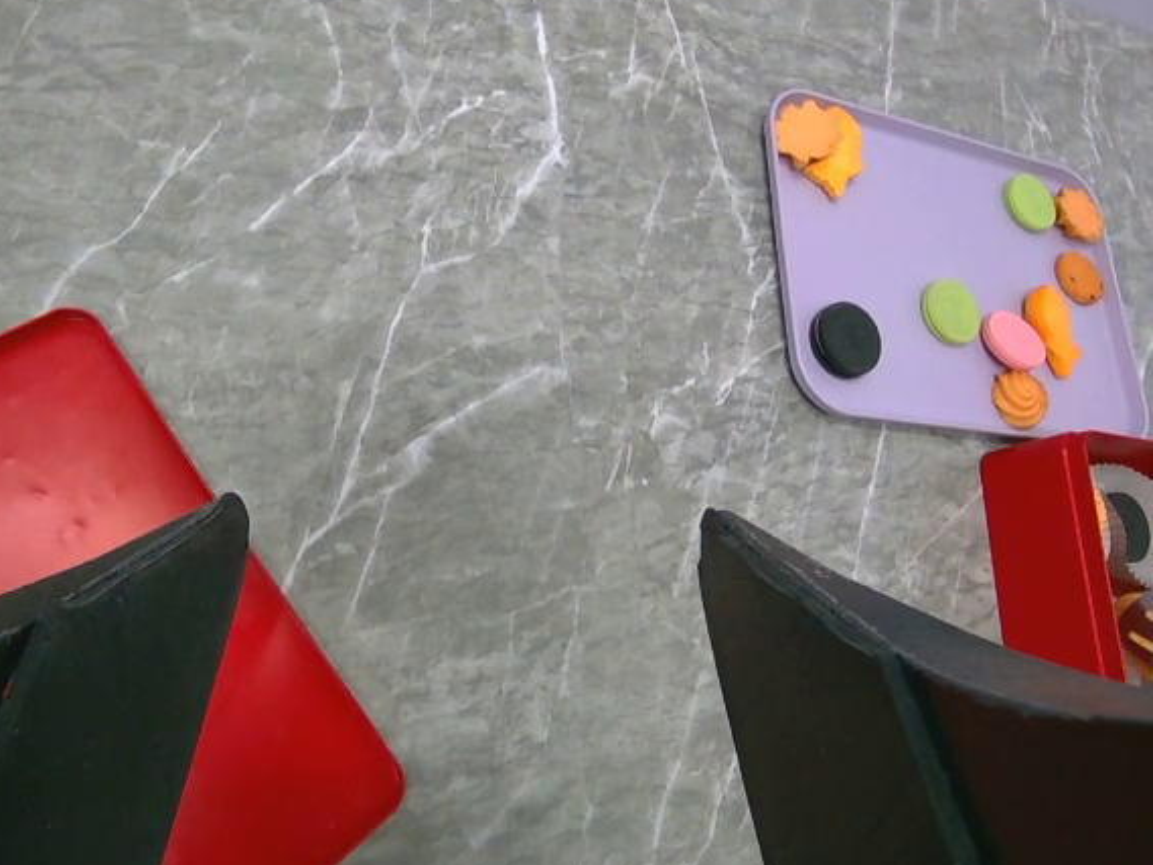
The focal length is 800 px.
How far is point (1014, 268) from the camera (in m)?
0.56
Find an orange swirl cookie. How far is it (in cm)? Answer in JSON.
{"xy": [1020, 394], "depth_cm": 50.8}
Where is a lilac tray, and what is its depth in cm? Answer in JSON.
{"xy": [920, 219], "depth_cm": 53.4}
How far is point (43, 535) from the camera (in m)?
0.31
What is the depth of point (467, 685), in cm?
35.2
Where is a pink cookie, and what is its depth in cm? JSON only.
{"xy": [1016, 343], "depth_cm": 51.7}
